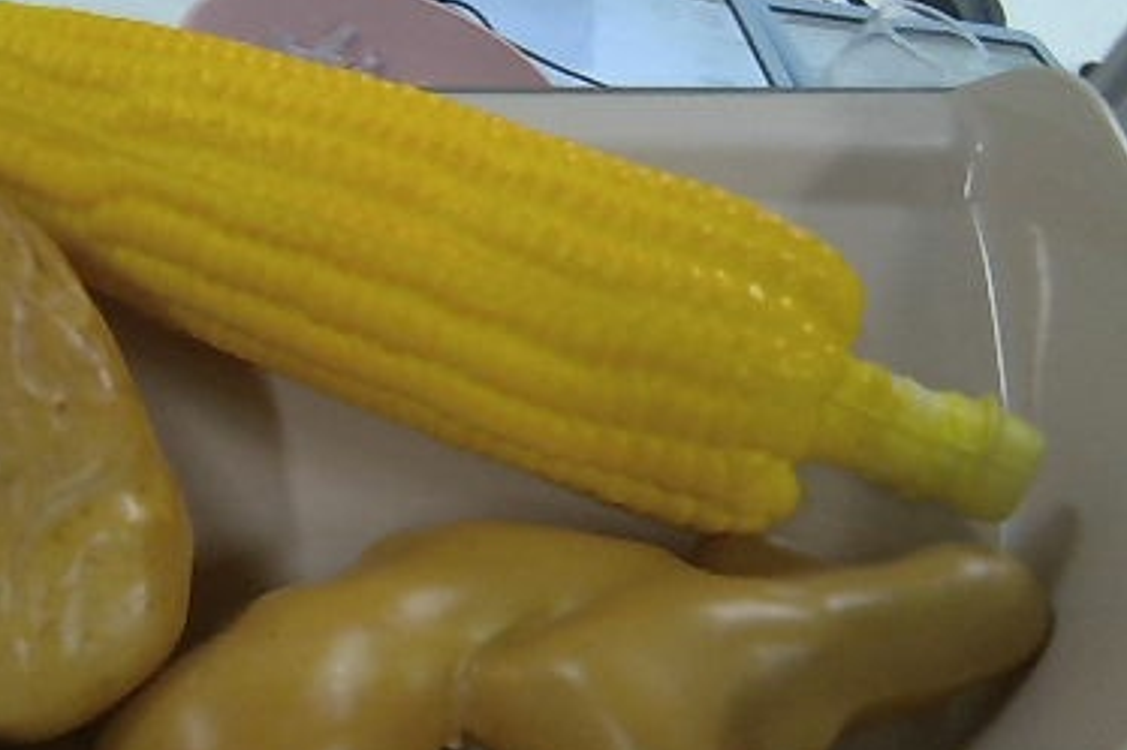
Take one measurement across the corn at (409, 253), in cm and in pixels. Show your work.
Real span ~ 4.4 cm
Edge pixels: (354, 403), (465, 104)
Apparent span = sqrt((465 - 354)**2 + (403 - 104)**2) = 319 px
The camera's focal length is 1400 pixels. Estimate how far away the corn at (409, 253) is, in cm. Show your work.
Distance from the camera = focal length * real span / apparent span = 1400 * 4.4 / 319 = 19.3 cm
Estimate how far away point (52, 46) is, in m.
0.201
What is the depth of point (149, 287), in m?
0.194
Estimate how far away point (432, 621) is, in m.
0.171
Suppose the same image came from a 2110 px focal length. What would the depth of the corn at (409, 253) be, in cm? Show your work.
Distance from the camera = focal length * real span / apparent span = 2110 * 4.4 / 319 = 29.1 cm
